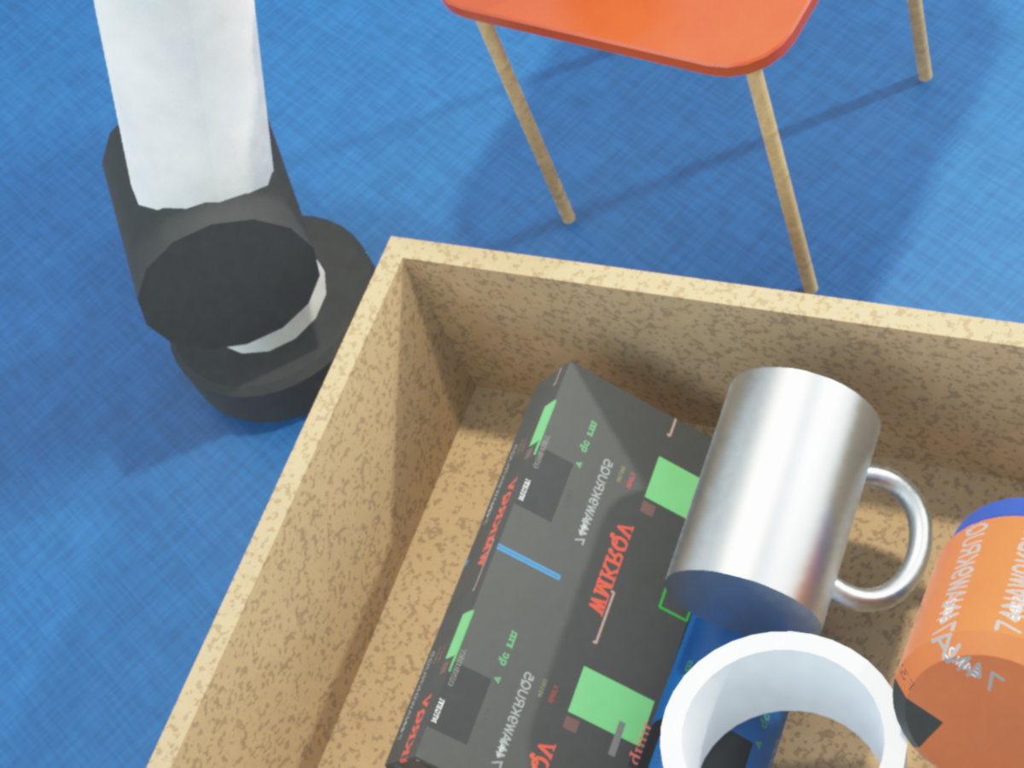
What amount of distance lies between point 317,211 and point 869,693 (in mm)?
492

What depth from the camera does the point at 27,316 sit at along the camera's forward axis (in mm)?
1059

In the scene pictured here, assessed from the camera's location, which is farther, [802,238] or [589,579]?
[802,238]

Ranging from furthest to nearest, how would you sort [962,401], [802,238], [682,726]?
[802,238] > [962,401] > [682,726]

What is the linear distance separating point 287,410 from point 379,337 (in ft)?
0.448

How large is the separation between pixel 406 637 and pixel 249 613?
0.394ft

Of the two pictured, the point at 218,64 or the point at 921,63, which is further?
the point at 921,63

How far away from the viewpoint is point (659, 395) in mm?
868

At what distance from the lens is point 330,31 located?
3.656ft

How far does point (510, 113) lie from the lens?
40.66 inches

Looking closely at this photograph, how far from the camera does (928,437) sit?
0.810 metres

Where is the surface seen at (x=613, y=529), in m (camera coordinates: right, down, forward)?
(0.045, 0.065, 0.793)

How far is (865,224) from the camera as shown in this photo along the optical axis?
919mm

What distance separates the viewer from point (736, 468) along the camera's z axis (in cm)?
72.1

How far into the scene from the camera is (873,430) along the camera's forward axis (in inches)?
29.17

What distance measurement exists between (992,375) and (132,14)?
39.7 centimetres

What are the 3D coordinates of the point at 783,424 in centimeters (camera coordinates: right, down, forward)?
(11.1, 1.7, 72.3)
